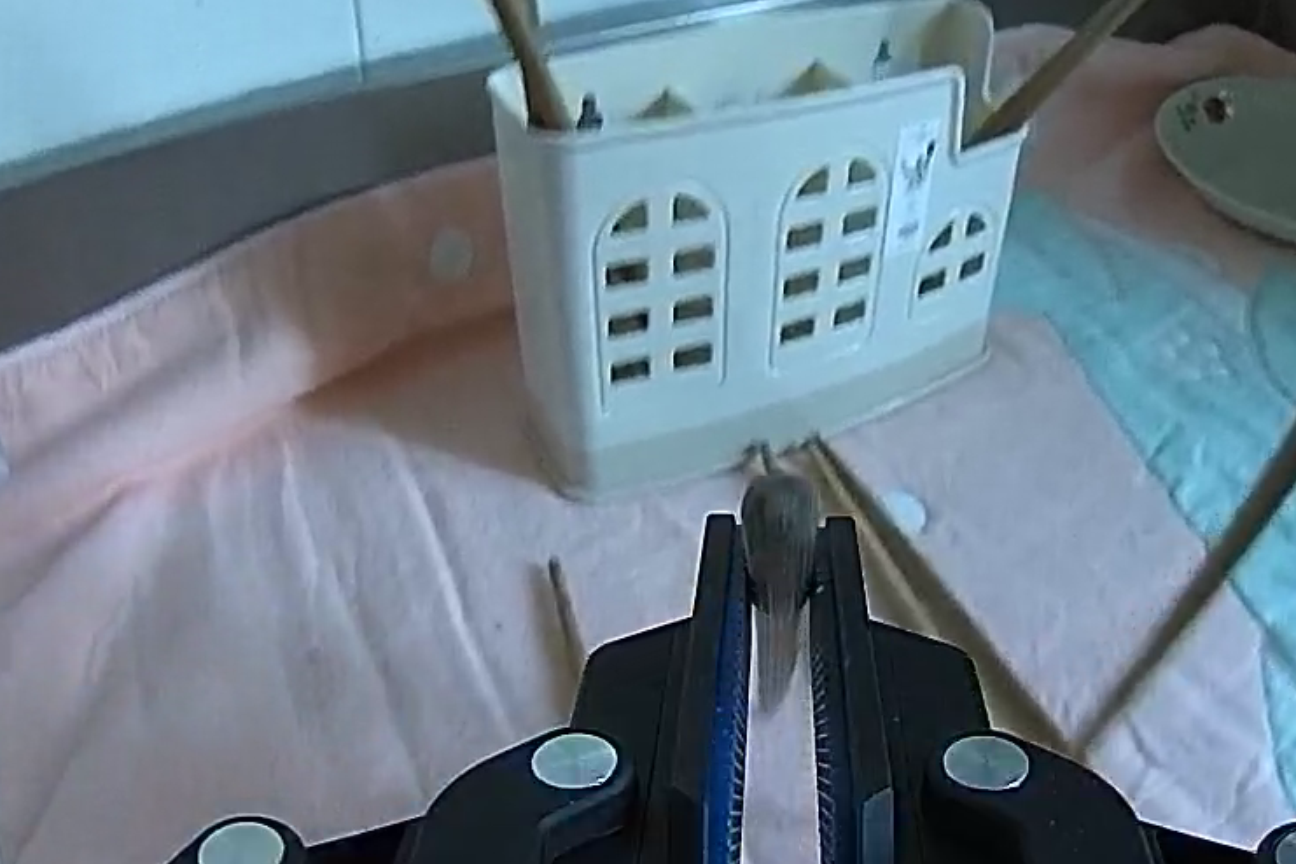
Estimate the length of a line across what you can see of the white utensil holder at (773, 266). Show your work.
True span ≈ 15.9 cm
Edge pixels: (716, 20), (811, 438)
Apparent span = sqrt((811 - 716)^2 + (438 - 20)^2) = 429 px
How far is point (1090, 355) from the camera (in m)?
0.46
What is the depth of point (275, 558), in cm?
33.6
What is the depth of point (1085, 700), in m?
0.31
